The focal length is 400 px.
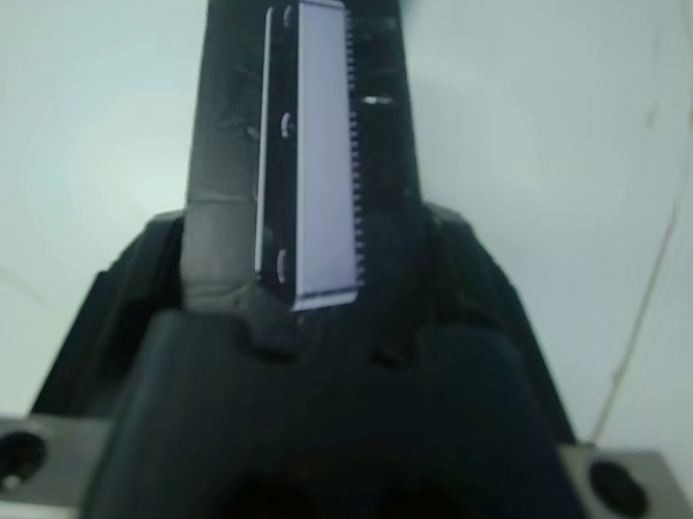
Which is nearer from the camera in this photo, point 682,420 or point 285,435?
point 285,435

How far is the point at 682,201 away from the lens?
7.54 inches

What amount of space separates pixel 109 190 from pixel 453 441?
173 mm

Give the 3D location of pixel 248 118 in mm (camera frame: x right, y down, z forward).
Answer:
(-24, -35, 96)

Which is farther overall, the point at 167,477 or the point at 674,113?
the point at 674,113

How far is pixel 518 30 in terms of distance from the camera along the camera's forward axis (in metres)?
0.20

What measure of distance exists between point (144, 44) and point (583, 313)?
0.23 m

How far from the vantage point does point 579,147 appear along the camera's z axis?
19.3 centimetres

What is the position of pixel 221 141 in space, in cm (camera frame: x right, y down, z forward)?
(-3.0, -2.9, 9.4)

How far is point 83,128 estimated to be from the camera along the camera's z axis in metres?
0.17

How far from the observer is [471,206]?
0.18 metres

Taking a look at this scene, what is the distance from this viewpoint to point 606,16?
21.3 cm

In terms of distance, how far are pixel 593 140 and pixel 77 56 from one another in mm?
245

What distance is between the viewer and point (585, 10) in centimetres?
21.2

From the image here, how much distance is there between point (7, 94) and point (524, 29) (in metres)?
0.25

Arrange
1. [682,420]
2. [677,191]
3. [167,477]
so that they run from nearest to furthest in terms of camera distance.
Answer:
[167,477] → [682,420] → [677,191]

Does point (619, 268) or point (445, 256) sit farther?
point (619, 268)

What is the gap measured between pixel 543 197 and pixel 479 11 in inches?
3.99

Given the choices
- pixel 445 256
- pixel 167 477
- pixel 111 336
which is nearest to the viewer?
pixel 167 477

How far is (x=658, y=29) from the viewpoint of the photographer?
0.703ft

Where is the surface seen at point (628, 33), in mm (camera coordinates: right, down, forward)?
(142, -114, 212)

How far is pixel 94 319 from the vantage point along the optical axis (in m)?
0.07

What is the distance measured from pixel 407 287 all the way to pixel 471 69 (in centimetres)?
15.3
